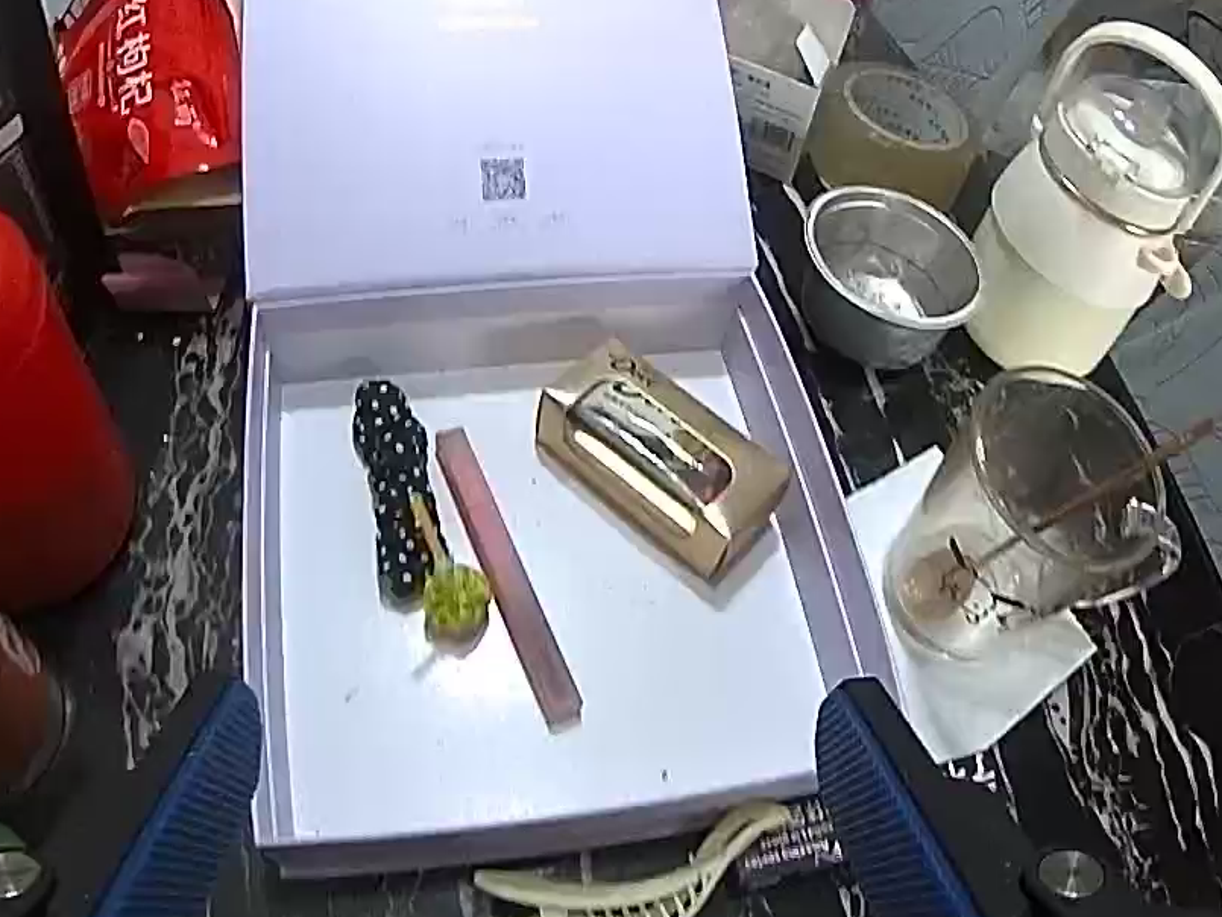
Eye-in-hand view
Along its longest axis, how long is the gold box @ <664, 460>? I'd say 10.3cm.
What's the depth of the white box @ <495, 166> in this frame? The camera is 38.7cm from the white box @ <495, 166>.
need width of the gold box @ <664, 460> Best guess: 5.6cm.
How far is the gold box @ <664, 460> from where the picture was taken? The depth is 36.3cm.
